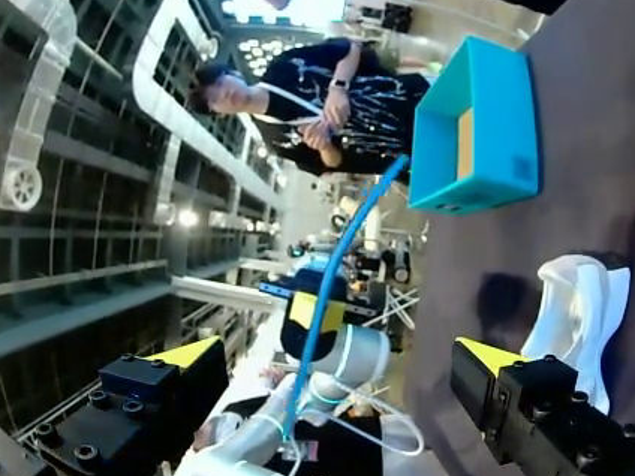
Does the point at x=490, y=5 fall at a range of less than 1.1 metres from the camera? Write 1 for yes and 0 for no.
0
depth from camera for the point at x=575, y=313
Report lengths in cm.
About 29.3 centimetres
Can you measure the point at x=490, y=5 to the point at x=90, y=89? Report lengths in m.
About 4.792 metres
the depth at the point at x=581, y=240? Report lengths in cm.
About 33.2 centimetres
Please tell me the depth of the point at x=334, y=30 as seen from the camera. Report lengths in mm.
About 5806 millimetres
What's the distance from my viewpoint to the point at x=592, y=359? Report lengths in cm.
About 23.2 centimetres
